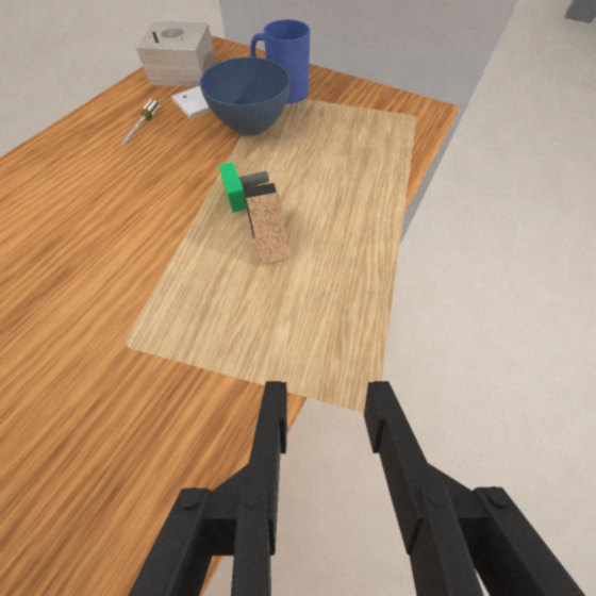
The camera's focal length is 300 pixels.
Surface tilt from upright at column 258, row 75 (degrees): 19
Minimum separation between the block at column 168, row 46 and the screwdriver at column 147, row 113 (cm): 8
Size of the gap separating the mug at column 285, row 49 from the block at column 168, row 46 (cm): 10
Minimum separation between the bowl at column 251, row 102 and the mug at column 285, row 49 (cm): 1
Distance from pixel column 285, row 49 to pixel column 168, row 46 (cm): 24
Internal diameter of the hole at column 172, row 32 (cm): 4
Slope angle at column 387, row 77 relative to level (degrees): 90
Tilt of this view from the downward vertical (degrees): 28
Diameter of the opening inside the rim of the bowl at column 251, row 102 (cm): 14
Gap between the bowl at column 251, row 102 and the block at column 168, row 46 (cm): 9
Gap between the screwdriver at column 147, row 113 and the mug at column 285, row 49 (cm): 20
